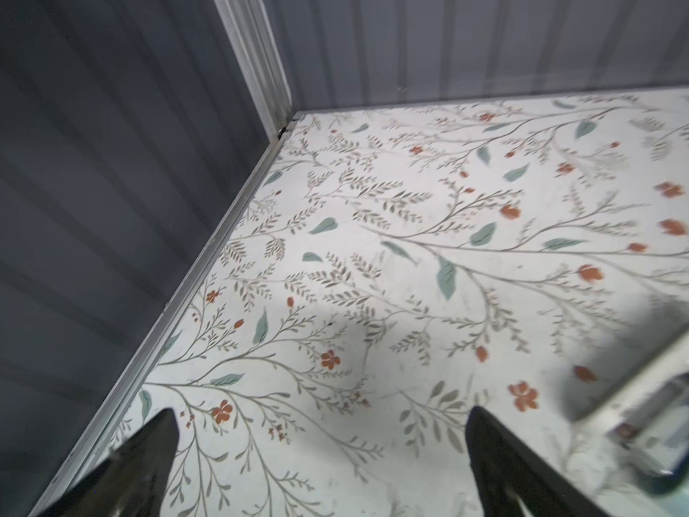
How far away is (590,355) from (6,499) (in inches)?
17.77

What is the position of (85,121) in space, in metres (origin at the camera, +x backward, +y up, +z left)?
(-0.239, 0.114, 0.231)

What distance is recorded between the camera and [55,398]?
0.241 m

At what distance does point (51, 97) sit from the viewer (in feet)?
0.707

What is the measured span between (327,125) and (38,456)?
462 millimetres

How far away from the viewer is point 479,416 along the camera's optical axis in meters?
0.091

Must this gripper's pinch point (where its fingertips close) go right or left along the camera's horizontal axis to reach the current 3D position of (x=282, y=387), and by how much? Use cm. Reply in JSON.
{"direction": "left", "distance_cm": 3.9}

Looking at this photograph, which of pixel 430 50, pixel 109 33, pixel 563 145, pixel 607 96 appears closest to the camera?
pixel 109 33

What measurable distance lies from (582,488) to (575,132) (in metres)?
0.304

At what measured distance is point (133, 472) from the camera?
2.69 inches

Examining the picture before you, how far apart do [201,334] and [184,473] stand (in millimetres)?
100

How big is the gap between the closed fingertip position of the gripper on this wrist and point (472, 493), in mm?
130

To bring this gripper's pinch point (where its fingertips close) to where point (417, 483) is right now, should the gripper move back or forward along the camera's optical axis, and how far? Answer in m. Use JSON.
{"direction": "forward", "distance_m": 0.081}

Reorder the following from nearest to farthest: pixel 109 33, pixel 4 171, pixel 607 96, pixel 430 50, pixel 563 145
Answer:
pixel 4 171 < pixel 109 33 < pixel 563 145 < pixel 607 96 < pixel 430 50

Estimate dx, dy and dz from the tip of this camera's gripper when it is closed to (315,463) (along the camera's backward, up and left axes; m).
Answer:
(-0.094, -0.074, 0.011)

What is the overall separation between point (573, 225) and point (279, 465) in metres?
0.287

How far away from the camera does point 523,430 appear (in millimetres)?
180

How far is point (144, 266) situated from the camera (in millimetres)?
307

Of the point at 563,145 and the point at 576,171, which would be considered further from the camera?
the point at 563,145

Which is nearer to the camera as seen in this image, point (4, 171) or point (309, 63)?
point (4, 171)

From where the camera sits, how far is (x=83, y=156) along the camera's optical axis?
9.48 inches

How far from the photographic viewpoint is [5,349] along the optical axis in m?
0.207

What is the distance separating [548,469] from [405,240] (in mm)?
215

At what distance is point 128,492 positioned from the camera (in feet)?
0.220

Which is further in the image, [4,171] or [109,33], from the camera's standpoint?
[109,33]

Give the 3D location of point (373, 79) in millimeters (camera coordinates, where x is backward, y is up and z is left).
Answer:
(-440, 251, -41)

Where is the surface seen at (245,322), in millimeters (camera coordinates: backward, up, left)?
(-257, -54, 91)
